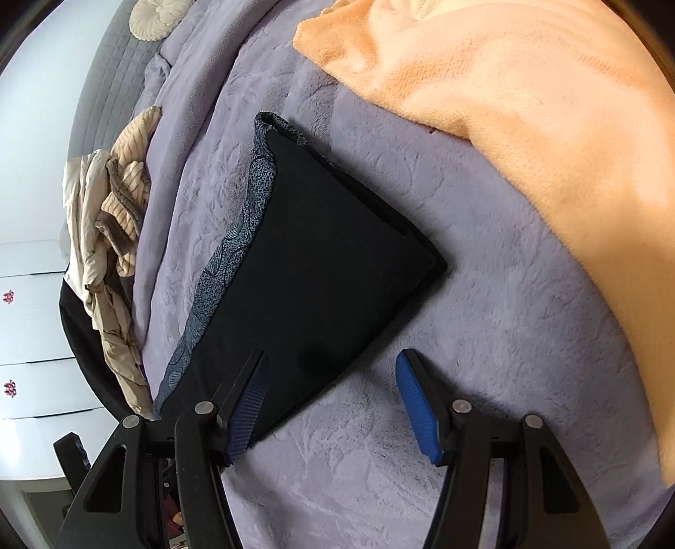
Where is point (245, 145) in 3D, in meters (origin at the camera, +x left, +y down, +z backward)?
(0.072, -0.103, -0.183)

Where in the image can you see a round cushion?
[160,13]

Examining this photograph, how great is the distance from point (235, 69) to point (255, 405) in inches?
11.26

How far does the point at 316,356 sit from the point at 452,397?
0.261 ft

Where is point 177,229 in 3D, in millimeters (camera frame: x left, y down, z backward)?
(191, -56, -275)

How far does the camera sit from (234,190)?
0.634 feet

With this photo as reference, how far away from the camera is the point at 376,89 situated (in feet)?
0.343

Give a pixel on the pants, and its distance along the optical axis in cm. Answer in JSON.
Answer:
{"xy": [320, 262], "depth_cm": 13.2}

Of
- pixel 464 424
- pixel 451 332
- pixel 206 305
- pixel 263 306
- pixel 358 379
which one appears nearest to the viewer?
pixel 464 424

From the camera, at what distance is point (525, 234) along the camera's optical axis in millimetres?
78

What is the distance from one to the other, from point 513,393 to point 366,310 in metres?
0.073

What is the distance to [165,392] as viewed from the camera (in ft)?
1.173

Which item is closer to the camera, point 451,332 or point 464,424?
point 464,424

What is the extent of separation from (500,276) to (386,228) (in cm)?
4.9

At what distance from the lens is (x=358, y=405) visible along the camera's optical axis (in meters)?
0.129

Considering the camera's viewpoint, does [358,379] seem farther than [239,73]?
No

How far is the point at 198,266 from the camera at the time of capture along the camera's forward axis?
23.9cm

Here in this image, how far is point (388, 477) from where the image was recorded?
0.110 metres

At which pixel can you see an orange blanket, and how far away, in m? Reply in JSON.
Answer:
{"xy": [531, 137], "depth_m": 0.060}

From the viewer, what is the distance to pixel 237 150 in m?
0.190
